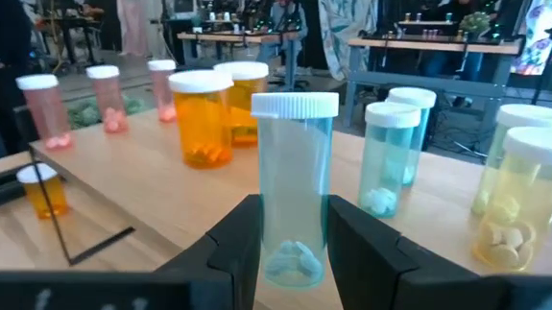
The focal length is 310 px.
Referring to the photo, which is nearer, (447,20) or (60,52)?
(447,20)

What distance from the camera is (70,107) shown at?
45.7 centimetres

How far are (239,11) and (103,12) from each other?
2.501m

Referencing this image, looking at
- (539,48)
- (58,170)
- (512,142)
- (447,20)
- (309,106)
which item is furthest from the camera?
(539,48)

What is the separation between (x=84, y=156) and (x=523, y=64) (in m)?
4.627

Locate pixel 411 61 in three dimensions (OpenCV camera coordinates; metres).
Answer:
(1.313, -0.905, 3.059)

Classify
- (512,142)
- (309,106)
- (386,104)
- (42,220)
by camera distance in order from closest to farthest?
(309,106) < (512,142) < (386,104) < (42,220)

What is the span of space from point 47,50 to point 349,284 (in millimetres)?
6148

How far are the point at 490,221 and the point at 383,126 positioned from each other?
0.223 feet

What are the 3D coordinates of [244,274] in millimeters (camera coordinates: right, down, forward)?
(-7, 26, 65)

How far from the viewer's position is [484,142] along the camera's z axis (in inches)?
113.75

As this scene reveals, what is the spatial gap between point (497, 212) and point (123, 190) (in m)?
0.213

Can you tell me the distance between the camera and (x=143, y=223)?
6.70 inches

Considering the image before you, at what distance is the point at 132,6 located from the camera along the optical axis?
4441mm

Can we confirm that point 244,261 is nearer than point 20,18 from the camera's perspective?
Yes

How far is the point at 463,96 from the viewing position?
111.31 inches

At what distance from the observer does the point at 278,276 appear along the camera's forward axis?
103mm

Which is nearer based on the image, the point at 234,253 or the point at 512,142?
the point at 234,253

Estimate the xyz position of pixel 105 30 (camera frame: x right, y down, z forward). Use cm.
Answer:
(-267.0, -194.8, 472.2)

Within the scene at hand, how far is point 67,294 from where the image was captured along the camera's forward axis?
3.3cm

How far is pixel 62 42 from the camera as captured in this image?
478.8 cm

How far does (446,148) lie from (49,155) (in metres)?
3.181

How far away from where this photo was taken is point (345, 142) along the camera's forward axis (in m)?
0.285
